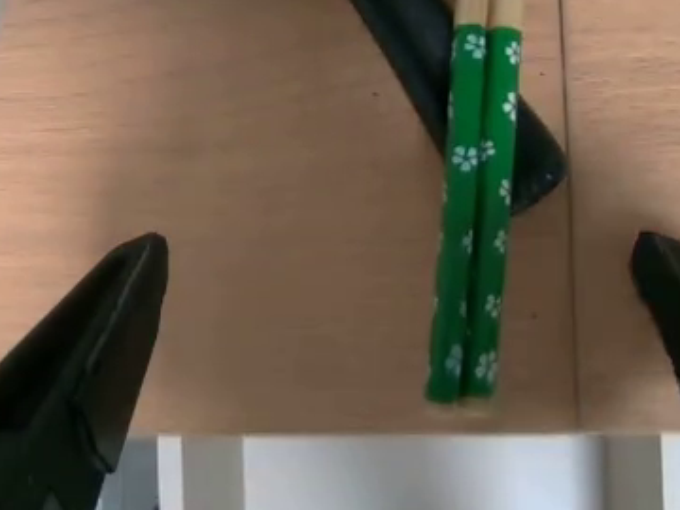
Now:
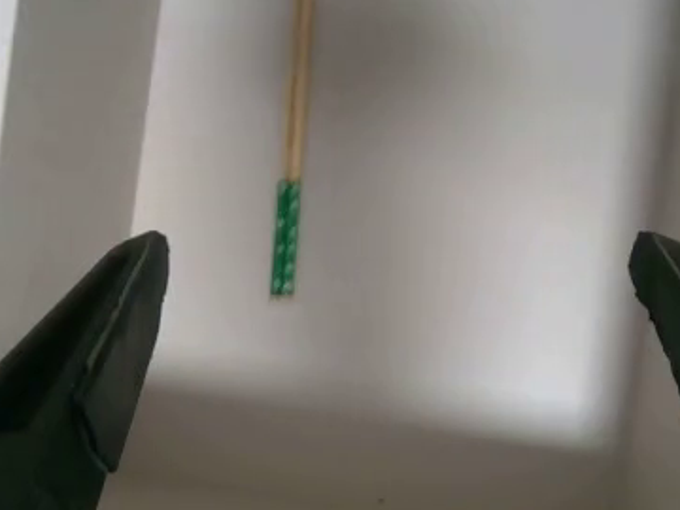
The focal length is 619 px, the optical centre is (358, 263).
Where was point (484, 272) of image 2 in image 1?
[505, 439]
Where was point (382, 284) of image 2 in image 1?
[433, 457]
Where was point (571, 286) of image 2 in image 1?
[569, 440]
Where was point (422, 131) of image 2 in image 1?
hidden
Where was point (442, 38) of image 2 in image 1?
hidden
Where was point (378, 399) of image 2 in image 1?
out of view
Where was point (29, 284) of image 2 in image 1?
out of view
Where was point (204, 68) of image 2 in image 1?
hidden
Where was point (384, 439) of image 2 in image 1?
out of view
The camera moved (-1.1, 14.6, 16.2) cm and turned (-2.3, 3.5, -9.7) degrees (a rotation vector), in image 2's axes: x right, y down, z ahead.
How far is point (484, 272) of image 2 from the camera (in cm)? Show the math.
Same point in image 1: (505, 439)
Lens distortion: small
Without the rotation = (505, 439) rotated by (2.3, -3.5, 9.7) degrees = (436, 429)
Parallax in y = 429 - 272 = 157 px
Pixels from centre = 429 - 263 = 166 px
Depth = (focal length * move down - pixels from centre * move ahead) / parallax = (619 * 14.6 - 166 * 16.2) / 157 = (9037.4 - 2689.2) / 157 = 6348.2 / 157 = 40.4 cm
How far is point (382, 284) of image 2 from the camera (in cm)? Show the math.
Same point in image 1: (433, 457)
Lens distortion: small
Without the rotation = (433, 457) rotated by (2.3, -3.5, 9.7) degrees = (363, 436)
Parallax in y = 436 - 284 = 152 px
Pixels from centre = 436 - 263 = 173 px
Depth = (focal length * move down - pixels from centre * move ahead) / parallax = (619 * 14.6 - 173 * 16.2) / 152 = (9037.4 - 2802.6) / 152 = 6234.8 / 152 = 41.0 cm
